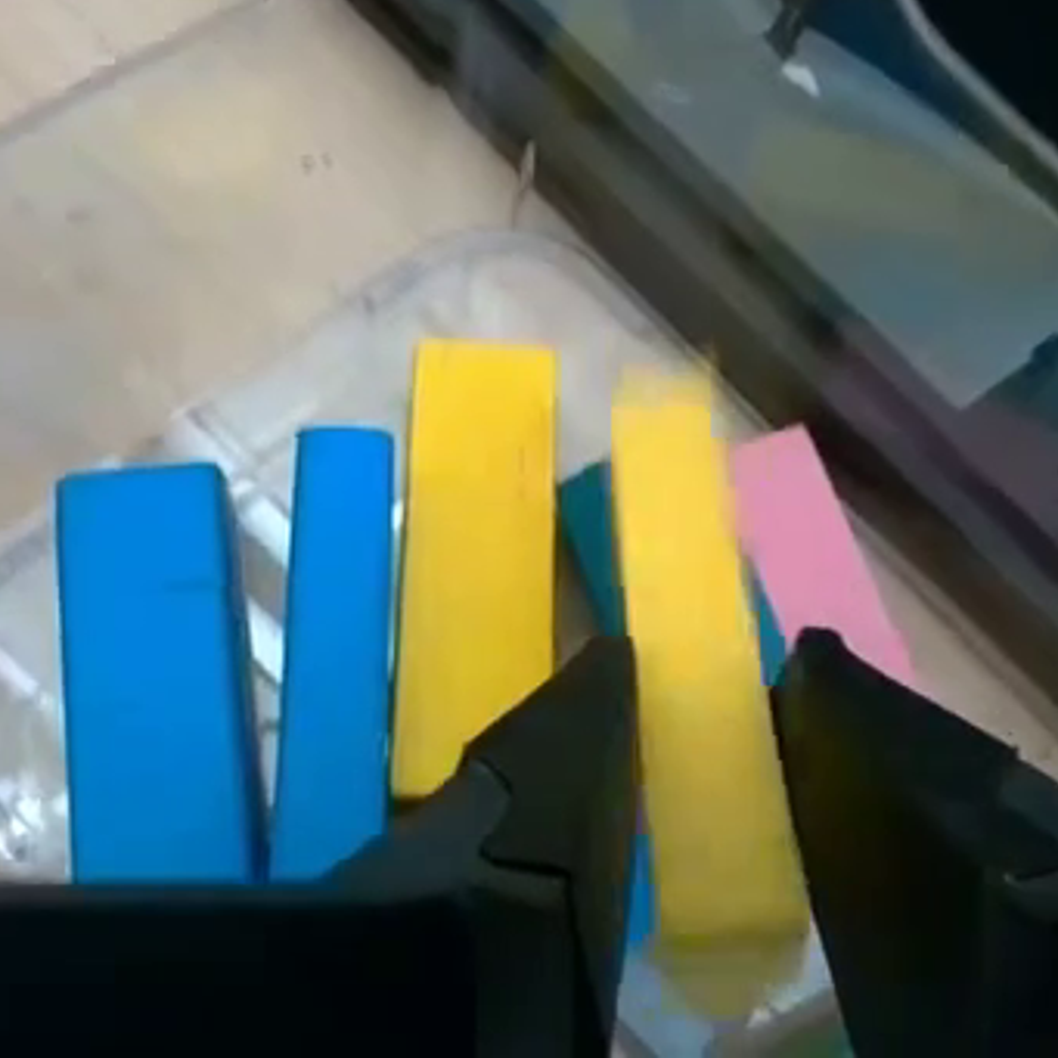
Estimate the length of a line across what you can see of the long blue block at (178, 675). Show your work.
Real span ≈ 2.5 cm
Edges: (65, 682), (247, 671)
Span in the image = √((247 − 65)² + (682 − 671)²) = 182 px
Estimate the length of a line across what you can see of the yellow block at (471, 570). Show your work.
Real span ≈ 2.4 cm
Edges: (404, 567), (553, 575)
Span in the image = √((553 − 404)² + (575 − 567)²) = 149 px
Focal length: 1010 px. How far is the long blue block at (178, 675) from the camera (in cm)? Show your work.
Distance from the camera = focal length × real span / span in the image = 1010 × 2.5 / 182 = 13.9 cm
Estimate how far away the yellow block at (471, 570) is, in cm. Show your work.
Distance from the camera = focal length × real span / span in the image = 1010 × 2.4 / 149 = 16.3 cm
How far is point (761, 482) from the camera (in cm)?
17.7
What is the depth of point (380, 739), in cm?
14.3
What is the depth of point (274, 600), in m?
0.166
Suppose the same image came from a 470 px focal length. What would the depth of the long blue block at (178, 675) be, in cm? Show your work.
Distance from the camera = focal length × real span / span in the image = 470 × 2.5 / 182 = 6.5 cm
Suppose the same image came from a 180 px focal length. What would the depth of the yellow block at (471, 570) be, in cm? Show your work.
Distance from the camera = focal length × real span / span in the image = 180 × 2.4 / 149 = 2.9 cm
